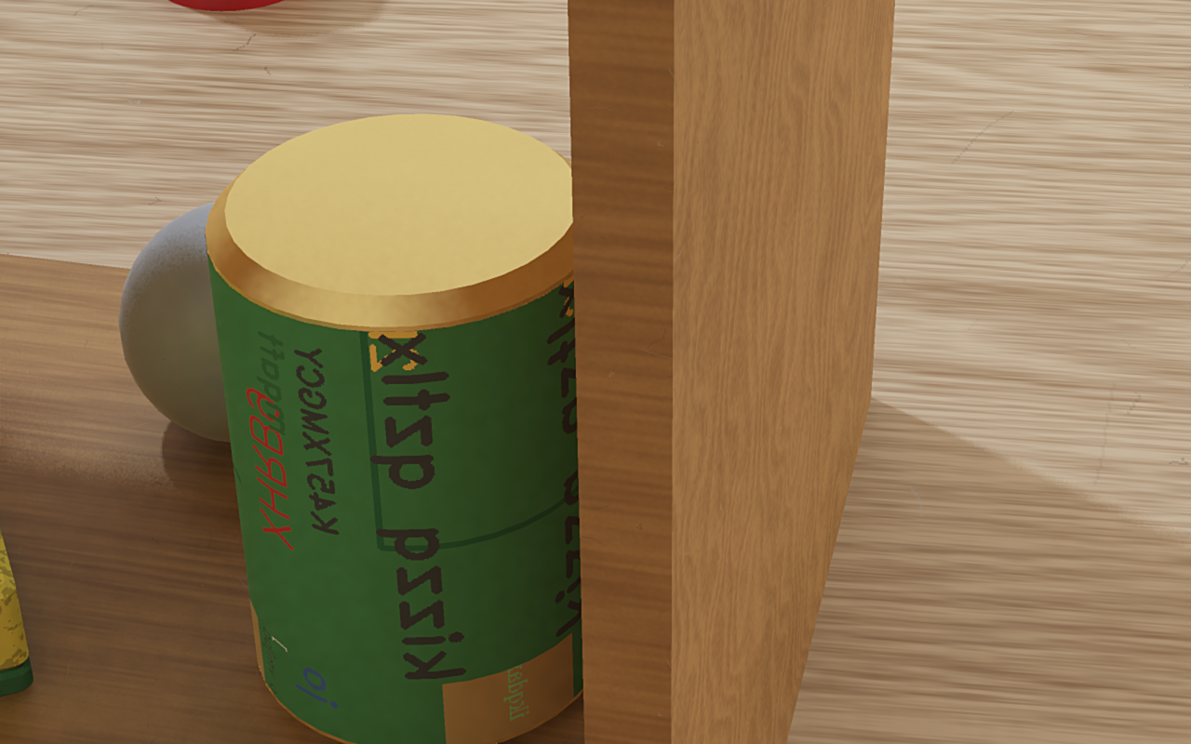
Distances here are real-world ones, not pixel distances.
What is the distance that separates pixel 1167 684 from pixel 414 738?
0.536ft

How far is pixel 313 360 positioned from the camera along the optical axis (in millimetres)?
435

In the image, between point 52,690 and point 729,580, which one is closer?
point 729,580

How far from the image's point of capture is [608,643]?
0.345m

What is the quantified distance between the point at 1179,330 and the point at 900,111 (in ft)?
0.441

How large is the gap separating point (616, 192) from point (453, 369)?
0.450 feet

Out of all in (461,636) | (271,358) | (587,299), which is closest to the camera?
(587,299)

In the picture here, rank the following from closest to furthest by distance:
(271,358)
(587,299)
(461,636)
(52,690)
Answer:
(587,299), (271,358), (461,636), (52,690)

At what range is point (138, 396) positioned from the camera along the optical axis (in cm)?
59.6

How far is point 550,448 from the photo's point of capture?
1.500ft

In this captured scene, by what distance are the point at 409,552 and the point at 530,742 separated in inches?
2.35

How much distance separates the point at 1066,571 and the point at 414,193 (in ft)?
0.621

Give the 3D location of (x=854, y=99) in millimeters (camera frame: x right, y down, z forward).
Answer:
(52, -55, 492)

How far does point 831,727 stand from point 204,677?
13.2 centimetres

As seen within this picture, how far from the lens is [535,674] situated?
1.588ft

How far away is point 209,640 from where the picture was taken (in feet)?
1.711

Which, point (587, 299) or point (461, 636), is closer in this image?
point (587, 299)

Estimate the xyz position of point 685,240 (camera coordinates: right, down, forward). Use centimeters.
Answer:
(1.1, -1.7, 31.3)

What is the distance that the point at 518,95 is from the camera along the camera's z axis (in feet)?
2.452

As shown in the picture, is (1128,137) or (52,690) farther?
(1128,137)

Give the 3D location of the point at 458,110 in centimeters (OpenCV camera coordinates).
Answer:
(-4.1, -7.9, 74.0)

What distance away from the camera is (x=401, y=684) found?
475 mm

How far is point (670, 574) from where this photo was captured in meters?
0.335
